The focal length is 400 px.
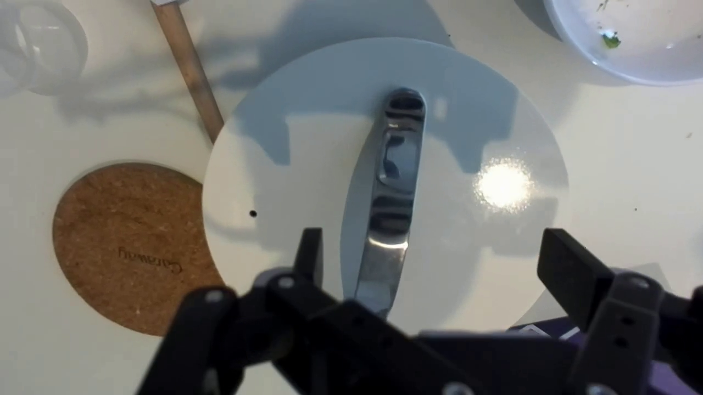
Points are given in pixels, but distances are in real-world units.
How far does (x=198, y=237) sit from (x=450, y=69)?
28.0cm

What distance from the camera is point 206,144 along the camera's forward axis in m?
0.344

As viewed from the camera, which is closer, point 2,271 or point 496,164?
point 496,164

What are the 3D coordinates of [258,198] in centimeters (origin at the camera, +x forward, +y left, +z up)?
(22.5, 5.4, 0.1)

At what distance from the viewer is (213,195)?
226mm

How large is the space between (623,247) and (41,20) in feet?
1.714

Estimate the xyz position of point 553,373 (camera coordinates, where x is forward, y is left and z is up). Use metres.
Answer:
(0.084, -0.041, -0.036)

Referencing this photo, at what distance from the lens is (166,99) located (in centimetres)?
32.9

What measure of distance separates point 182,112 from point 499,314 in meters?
0.286

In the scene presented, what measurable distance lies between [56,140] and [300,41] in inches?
9.03

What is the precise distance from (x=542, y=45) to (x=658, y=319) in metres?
0.264

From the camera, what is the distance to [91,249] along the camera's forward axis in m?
0.384

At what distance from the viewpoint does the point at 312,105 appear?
0.201 meters

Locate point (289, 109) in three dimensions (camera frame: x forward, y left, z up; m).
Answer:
(0.202, 0.033, 0.045)

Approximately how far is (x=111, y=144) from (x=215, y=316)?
0.313 m

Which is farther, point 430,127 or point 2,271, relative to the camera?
point 2,271

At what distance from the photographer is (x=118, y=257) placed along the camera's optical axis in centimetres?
38.5

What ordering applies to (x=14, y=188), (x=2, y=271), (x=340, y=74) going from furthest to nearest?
(x=2, y=271), (x=14, y=188), (x=340, y=74)

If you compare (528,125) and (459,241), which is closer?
(528,125)

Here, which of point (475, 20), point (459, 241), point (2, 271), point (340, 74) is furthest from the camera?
point (2, 271)

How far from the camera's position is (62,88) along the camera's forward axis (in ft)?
1.082

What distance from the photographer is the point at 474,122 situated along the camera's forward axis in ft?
0.661

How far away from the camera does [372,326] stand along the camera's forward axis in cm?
9.0
